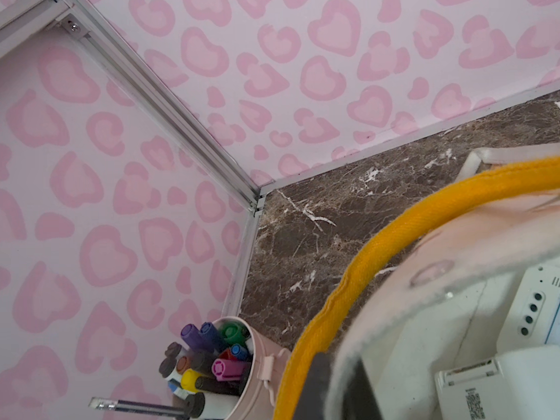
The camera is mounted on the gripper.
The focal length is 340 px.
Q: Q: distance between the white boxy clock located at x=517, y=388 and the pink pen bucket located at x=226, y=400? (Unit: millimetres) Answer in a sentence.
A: The segment joining the white boxy clock located at x=517, y=388 and the pink pen bucket located at x=226, y=400 has a length of 218 mm.
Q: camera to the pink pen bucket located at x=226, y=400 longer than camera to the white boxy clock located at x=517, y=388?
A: Yes
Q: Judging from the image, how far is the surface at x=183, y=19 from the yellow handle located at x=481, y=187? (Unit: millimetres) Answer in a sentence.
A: The direct distance between the surface at x=183, y=19 and the yellow handle located at x=481, y=187 works out to 489 mm.
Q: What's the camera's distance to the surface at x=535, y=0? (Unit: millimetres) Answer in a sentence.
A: The surface at x=535, y=0 sits 350 mm from the camera.
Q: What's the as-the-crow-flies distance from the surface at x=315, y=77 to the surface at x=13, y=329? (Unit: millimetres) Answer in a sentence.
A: The vector from the surface at x=315, y=77 to the surface at x=13, y=329 has a length of 443 mm.
